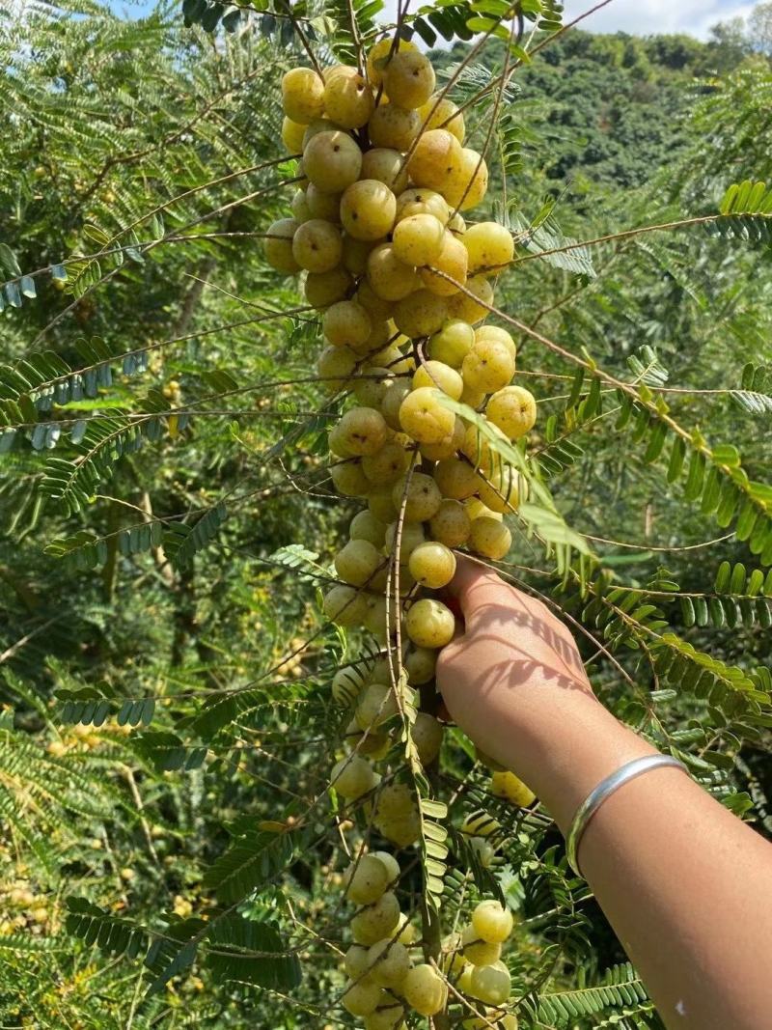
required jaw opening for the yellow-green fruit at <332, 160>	1.2 inches
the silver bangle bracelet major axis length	2.4 inches
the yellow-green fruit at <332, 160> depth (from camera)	25.3 inches
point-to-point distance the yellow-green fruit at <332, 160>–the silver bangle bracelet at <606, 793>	13.1 inches
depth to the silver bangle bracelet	22.8 inches
